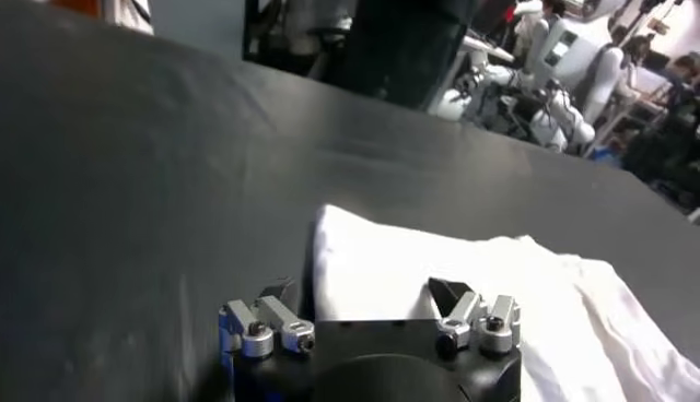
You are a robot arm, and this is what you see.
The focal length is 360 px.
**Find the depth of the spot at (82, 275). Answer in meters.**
Roughly 0.200 m

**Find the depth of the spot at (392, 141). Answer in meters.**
Roughly 0.454 m

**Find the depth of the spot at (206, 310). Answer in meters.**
Roughly 0.210 m

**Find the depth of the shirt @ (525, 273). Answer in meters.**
Roughly 0.295 m

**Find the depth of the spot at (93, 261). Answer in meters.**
Roughly 0.208 m

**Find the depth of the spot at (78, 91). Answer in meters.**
Roughly 0.311 m

